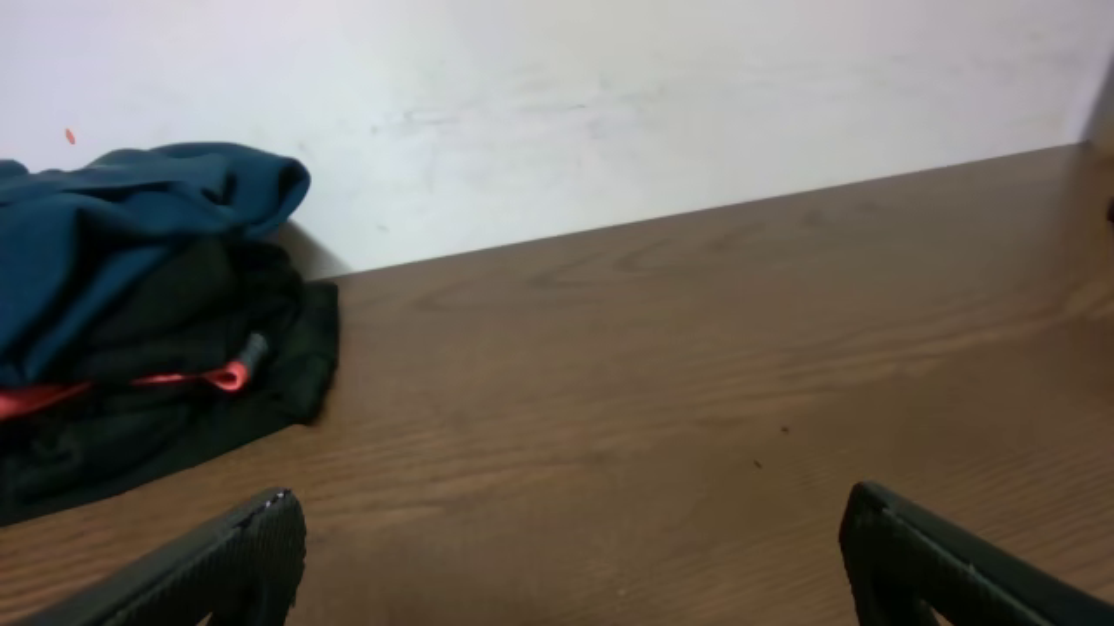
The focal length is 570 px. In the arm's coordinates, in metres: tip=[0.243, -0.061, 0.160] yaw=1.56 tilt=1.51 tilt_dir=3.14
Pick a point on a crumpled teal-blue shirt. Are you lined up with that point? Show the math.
Crumpled teal-blue shirt: at (122, 226)
Where the gripper would land if lowered vertically: below the image
Error right in the image ~ -0.244 m
Error up in the image ~ 0.224 m
Image right, in the arm's axes = (cos(yaw), sin(yaw)) = (cos(1.56), sin(1.56)) = (0.011, 1.000)
Image up, in the arm's axes = (-sin(yaw), cos(yaw)) = (-1.000, 0.011)
Move = error right * image right + error up * image up = -0.244 * (0.011, 1.000) + 0.224 * (-1.000, 0.011) = (-0.227, -0.242) m
Goal = tip + move = (0.243, -0.061) + (-0.227, -0.242) = (0.016, -0.303) m
Length of the move = sqrt((-0.227)**2 + (-0.242)**2) = 0.332 m
Lined up (within 0.02 m)? 0.332 >= 0.02, so no
